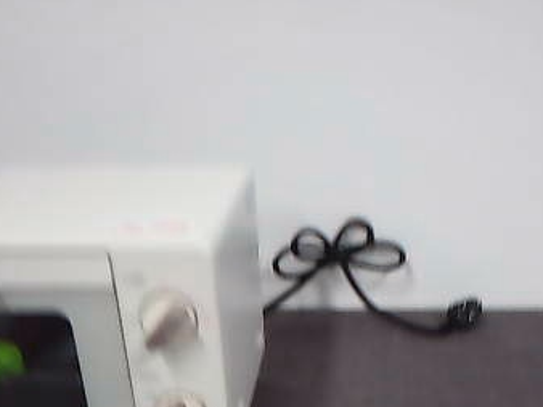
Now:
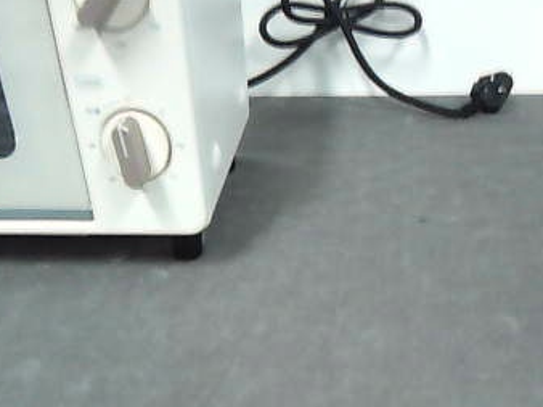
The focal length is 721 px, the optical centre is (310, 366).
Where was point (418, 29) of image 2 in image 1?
[403, 262]
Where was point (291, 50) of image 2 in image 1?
[298, 281]
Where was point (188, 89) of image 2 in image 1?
[223, 378]
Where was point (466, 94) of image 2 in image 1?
[443, 312]
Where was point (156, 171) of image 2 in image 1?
out of view
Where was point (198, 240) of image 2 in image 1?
out of view
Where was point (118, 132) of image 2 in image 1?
out of view
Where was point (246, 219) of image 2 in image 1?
out of view
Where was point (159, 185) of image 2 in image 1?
out of view
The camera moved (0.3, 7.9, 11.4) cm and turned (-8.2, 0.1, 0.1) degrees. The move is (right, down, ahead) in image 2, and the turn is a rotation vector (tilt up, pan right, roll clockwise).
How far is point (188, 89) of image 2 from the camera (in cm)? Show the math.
In image 1: (223, 378)
Lens distortion: small
Corrected for the turn = (223, 378) rotated by (8.2, -0.1, -0.1) degrees = (221, 274)
Parallax in y = 274 - 89 = 185 px
Pixels from centre = 274 - 366 = -92 px
Depth = (focal length * move down - pixels from centre * move ahead) / parallax = (721 * 7.9 - (-92) * 11.4) / 185 = (5695.9 - (-1048.8)) / 185 = 6744.7 / 185 = 36.5 cm
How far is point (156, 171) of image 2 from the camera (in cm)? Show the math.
In image 1: out of view, so can't triangulate
Estimated depth ≈ 39.0 cm
